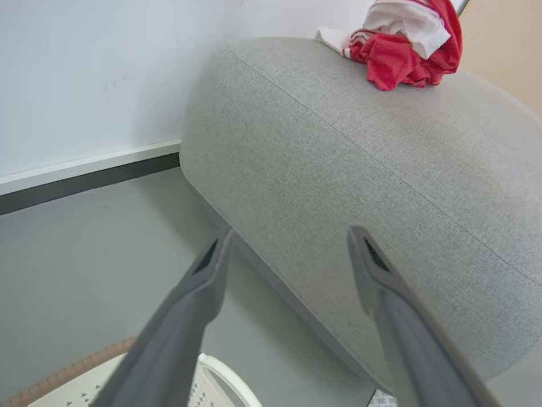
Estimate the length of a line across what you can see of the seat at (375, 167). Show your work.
True span ≈ 49.7 cm
Endpoints: (257, 38), (536, 344)
Apparent span = √((536 - 257)² + (344 - 38)²) = 414 px
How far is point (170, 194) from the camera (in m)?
0.609
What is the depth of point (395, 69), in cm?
35.5
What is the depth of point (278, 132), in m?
0.340
